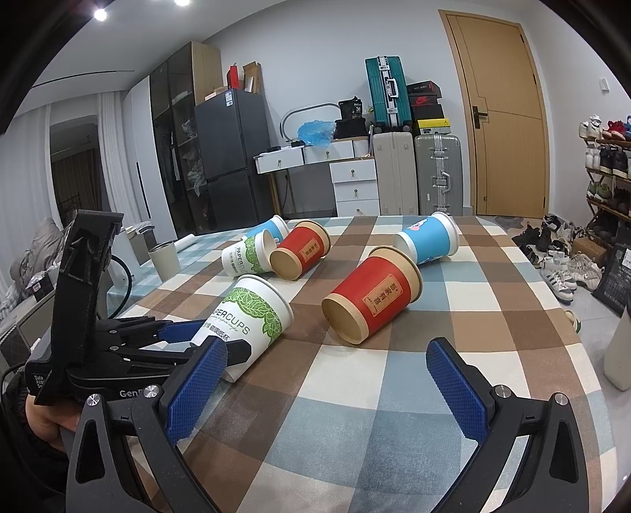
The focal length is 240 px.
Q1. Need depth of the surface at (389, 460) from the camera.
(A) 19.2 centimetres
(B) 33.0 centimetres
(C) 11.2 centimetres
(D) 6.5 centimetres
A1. (C)

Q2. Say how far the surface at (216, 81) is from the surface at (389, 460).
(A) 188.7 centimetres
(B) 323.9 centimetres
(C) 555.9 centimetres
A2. (B)

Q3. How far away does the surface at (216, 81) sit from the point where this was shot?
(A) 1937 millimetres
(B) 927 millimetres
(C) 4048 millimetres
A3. (A)

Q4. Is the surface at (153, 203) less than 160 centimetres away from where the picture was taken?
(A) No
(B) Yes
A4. (A)

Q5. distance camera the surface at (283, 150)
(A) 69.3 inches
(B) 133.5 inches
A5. (A)

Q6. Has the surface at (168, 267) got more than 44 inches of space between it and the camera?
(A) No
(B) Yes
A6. (A)

